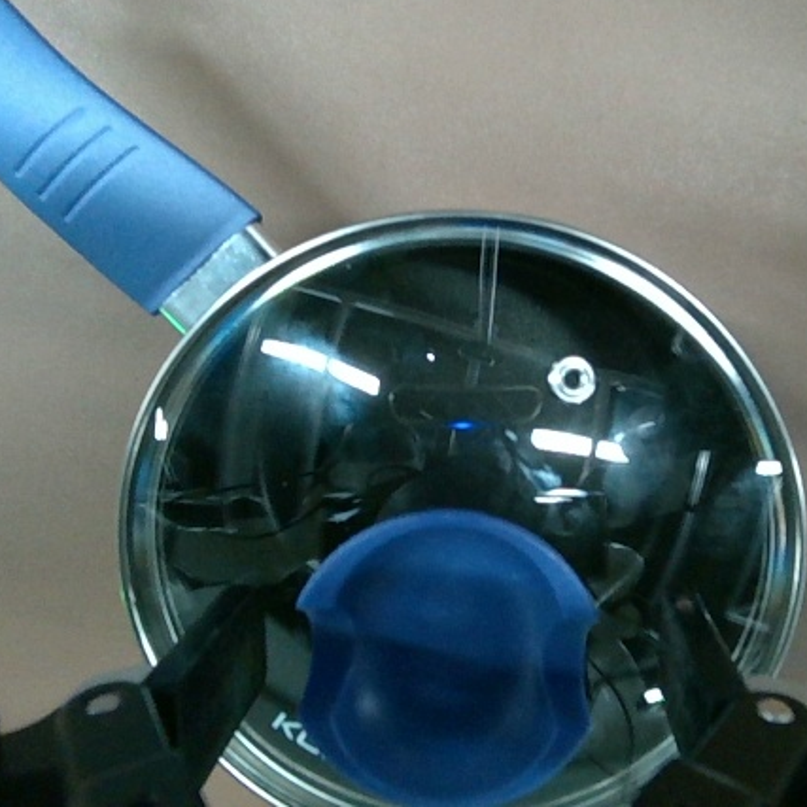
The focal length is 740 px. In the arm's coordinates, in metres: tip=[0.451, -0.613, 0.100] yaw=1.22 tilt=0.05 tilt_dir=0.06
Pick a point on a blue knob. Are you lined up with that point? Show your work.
Blue knob: at (446, 668)
Going straight down, the gripper lands at: (462, 638)
Error right in the picture ≈ -0.002 m
Error up in the picture ≈ 0.010 m (measured parallel to the ground, though from here the point appears below the landing spot)
Picture right, in the arm's axes = (cos(yaw), sin(yaw)) = (cos(1.22), sin(1.22)) = (0.344, 0.939)
Picture up, in the arm's axes = (-sin(yaw), cos(yaw)) = (-0.939, 0.344)
Move = error right * picture right + error up * picture up = -0.002 * (0.344, 0.939) + 0.010 * (-0.939, 0.344) = (-0.010, 0.002) m
New position = tip + move = (0.451, -0.613) + (-0.010, 0.002) = (0.441, -0.611) m
Distance to move = sqrt((-0.010)^2 + 0.002^2) = 0.010 m
Lined up (within 0.02 m)? 0.010 < 0.02, so yes
